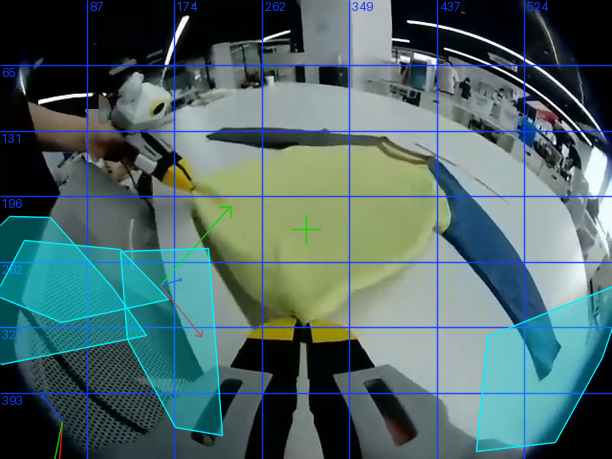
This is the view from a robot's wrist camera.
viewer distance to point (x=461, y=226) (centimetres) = 23
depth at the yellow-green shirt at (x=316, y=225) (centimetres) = 23
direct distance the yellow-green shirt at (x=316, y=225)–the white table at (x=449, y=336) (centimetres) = 19
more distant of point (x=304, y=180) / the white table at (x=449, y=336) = point (x=304, y=180)
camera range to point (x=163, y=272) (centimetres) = 21
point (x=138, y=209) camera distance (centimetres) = 29
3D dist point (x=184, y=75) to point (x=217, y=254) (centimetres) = 733
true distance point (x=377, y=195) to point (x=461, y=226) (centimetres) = 14
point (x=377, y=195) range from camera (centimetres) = 27
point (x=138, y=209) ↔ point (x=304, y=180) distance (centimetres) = 31
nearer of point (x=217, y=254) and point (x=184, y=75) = point (x=217, y=254)
